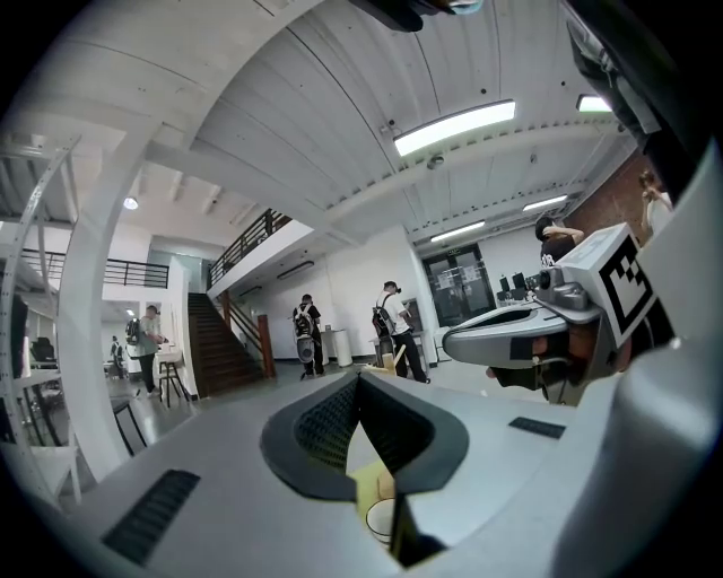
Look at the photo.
- Depth to the spot at pixel (499, 242), please. Measure in feet. Round it. Answer in a sentence.
- Seen from the camera, the spot at pixel (499, 242) lies at a depth of 14 ft.
- Seen from the camera, which is farther off, the spot at pixel (434, 342) or the spot at pixel (515, 272)? Answer in a sentence.
- Depth comparison of the spot at pixel (434, 342) and the spot at pixel (515, 272): the farther is the spot at pixel (515, 272).
- From where the camera sits, does the spot at pixel (328, 262) lie nearer than the spot at pixel (380, 206)?
- No
- What's the depth of the spot at pixel (330, 243) in this frame, in feet? Round it. Answer in a sentence.
- The depth at the spot at pixel (330, 243) is 12 ft.
- From this vantage point, how far off is the spot at pixel (232, 247), in feet? Round it. Answer in a sentence.
- The camera sees the spot at pixel (232, 247) at a depth of 14 ft.
